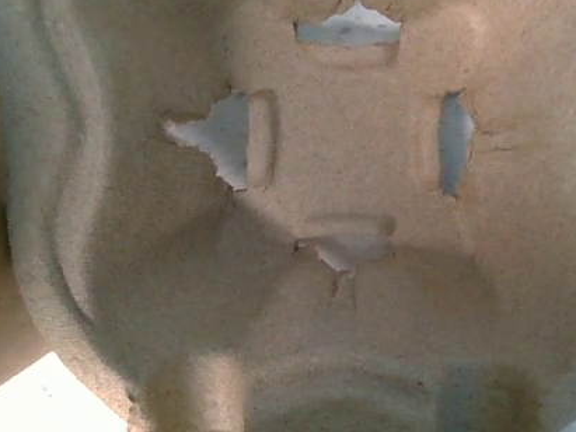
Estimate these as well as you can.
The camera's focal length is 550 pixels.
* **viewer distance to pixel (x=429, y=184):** 4.5 inches
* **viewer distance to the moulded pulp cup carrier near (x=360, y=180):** 4.6 inches
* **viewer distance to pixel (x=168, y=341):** 3.5 inches
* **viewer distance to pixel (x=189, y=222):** 4.1 inches
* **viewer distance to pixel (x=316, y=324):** 3.6 inches
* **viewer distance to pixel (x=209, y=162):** 4.3 inches
